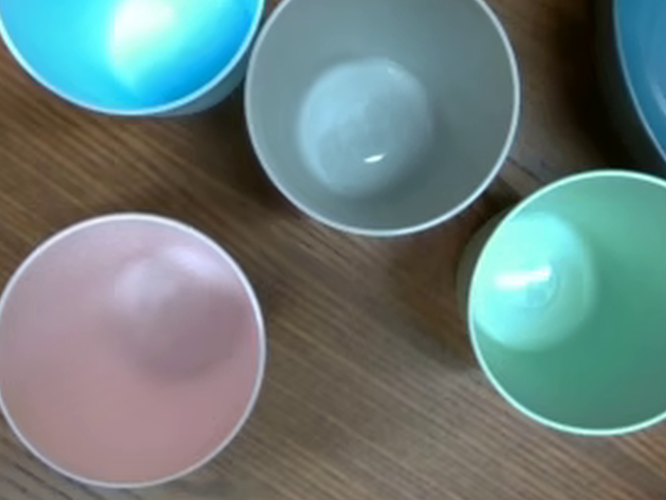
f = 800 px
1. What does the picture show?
Several empty cups in different colours stand on a wooden surface, seen from above.
2. what depth is the spot at column 574, row 125 at
~30.6 centimeters.
3. Let me know the depth of the pink cup seen at column 125, row 350.
~29.5 centimeters.
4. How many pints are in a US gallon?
There are 8 pints in a US gallon.
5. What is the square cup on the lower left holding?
It's round, and it looks empty.
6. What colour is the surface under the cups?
Brown
